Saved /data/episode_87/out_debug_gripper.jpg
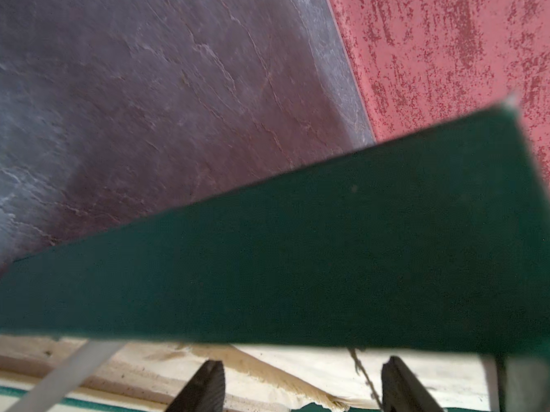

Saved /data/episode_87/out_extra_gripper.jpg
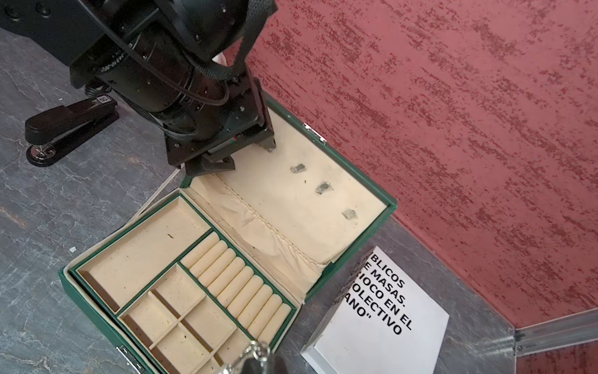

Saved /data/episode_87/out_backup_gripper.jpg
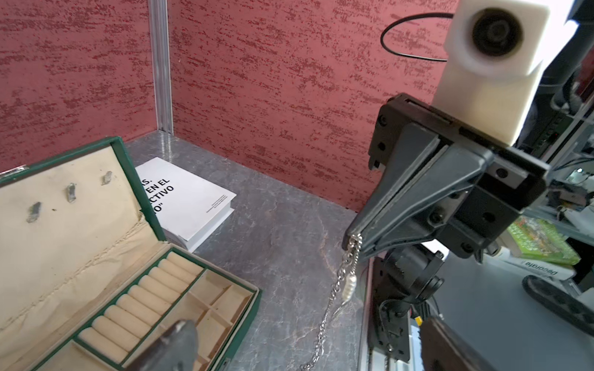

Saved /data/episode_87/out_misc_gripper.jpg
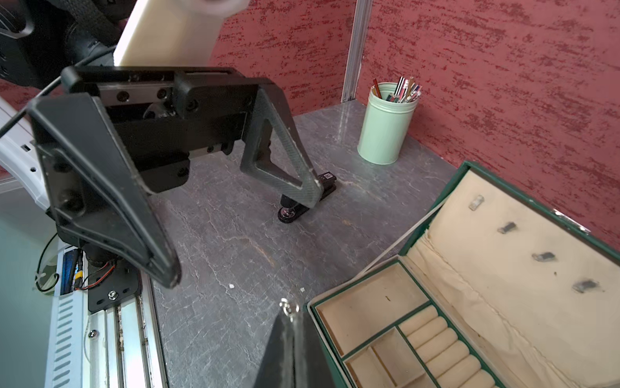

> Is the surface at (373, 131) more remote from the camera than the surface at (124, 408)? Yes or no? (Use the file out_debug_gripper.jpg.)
yes
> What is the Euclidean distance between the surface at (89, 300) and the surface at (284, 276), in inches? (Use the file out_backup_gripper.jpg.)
The distance is about 11.3 inches.
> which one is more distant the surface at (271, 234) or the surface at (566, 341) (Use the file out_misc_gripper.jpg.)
Looks like the surface at (271, 234).
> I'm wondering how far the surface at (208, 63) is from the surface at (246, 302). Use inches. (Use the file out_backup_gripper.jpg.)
The distance is about 24.9 inches.
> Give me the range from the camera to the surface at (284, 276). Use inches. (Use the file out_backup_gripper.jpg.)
19.1 inches or so.
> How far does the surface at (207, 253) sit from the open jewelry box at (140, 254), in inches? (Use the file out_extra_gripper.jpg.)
They're about 3.2 inches apart.
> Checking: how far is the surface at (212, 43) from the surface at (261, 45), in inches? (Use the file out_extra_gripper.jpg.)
That's roughly 21.4 inches.
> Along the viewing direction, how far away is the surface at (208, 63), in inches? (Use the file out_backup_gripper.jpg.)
Depth: 28.7 inches.
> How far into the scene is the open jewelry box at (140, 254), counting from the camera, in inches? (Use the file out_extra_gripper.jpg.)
The depth is 13.2 inches.
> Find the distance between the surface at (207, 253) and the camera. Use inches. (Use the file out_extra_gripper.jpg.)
The surface at (207, 253) sits about 14.3 inches away.
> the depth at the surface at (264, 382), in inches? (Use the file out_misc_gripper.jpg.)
It's about 2.7 inches away.
